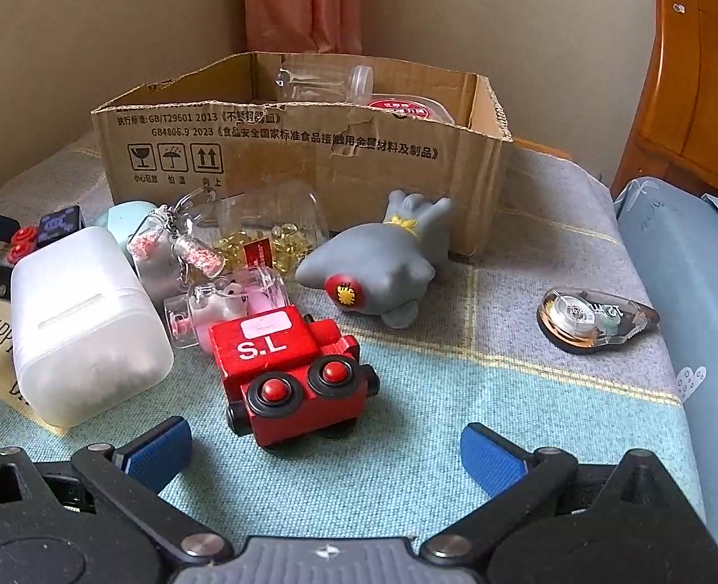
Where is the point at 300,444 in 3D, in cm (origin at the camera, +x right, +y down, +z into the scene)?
(-2.1, 5.6, 14.6)

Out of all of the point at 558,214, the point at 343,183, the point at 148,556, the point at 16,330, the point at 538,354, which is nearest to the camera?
the point at 148,556

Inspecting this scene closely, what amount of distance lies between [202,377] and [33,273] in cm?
9.5

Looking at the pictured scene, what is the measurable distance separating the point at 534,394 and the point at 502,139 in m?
0.12

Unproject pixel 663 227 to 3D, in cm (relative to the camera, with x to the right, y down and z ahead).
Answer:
(56.9, -13.3, 61.9)

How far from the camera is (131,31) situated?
47.0cm

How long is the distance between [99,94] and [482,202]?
55.1 cm

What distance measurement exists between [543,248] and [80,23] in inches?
23.47

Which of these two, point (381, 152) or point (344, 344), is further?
point (381, 152)

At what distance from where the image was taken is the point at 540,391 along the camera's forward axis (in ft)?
0.57

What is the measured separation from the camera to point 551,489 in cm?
7.1

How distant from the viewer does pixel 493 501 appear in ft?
0.22

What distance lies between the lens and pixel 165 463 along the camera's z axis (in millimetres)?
103

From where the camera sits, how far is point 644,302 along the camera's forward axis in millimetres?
233

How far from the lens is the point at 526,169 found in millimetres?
368

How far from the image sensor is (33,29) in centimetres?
30.6

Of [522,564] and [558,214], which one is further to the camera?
[558,214]

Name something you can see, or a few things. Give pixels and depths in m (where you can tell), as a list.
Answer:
- white plastic tub (79, 325): 0.126 m
- red-lidded container (403, 109)
